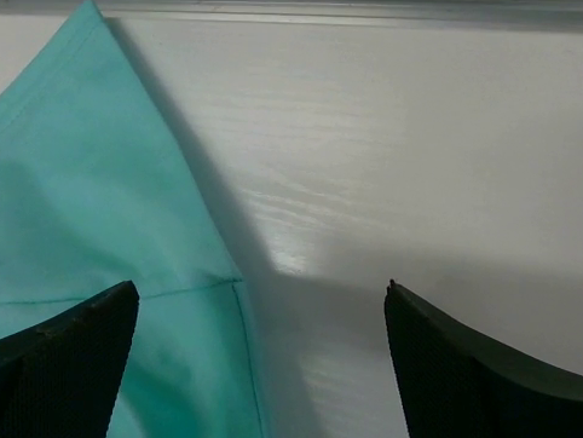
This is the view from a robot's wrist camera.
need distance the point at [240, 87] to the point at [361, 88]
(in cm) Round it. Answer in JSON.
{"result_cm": 5}
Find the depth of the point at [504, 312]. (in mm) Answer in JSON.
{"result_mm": 158}
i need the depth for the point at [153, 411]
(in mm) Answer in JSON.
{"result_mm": 170}
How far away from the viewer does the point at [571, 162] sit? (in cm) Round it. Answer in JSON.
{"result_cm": 16}
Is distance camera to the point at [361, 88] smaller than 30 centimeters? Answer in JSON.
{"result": true}
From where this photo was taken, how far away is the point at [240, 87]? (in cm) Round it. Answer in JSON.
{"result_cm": 19}
